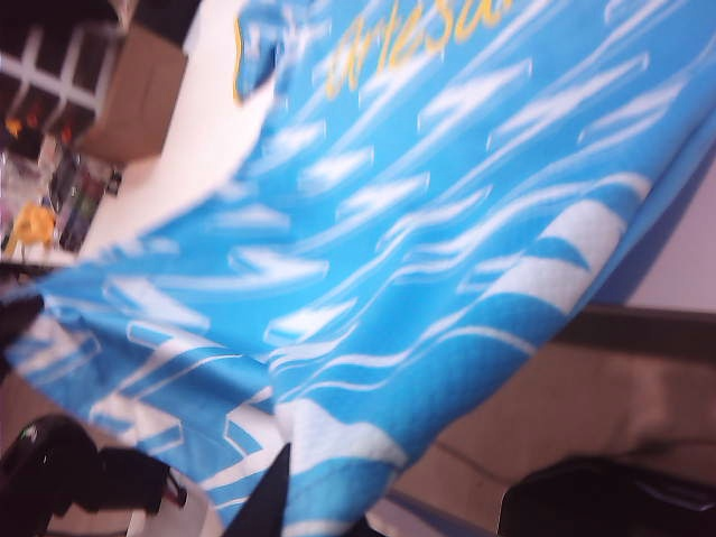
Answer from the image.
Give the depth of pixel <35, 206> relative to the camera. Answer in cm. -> Approx. 112.7 centimetres.
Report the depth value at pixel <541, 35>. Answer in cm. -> Approx. 29.4 centimetres.
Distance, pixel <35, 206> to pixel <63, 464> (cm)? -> Approx. 85.1 centimetres.
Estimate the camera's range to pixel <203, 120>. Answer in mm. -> Approx. 727 millimetres.
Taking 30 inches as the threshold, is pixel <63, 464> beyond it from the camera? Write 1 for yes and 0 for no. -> 0
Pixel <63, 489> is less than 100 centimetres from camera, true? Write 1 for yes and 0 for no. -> 1
